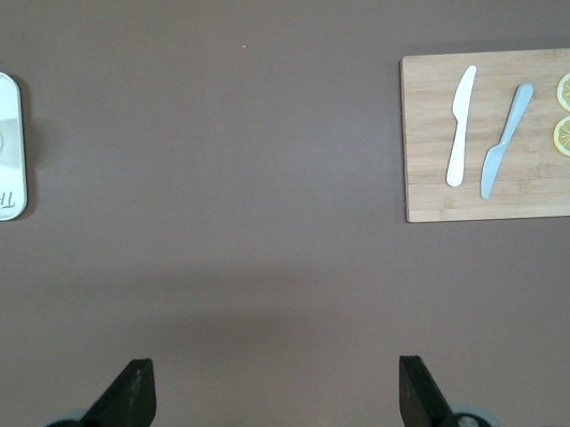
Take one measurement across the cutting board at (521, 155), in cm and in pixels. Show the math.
Real size ≈ 23.7 cm
Opposite edges: (516, 52), (524, 217)
Size in pixels = √((524 - 516)² + (217 - 52)²) = 165 px
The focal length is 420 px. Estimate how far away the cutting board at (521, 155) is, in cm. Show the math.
Depth = focal length × real size / size in pixels = 420 × 23.7 / 165 = 60.3 cm
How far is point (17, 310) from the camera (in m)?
0.63
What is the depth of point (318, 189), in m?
0.61
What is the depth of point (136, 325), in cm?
62.5
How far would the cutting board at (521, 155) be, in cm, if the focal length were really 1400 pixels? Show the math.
Depth = focal length × real size / size in pixels = 1400 × 23.7 / 165 = 201.1 cm
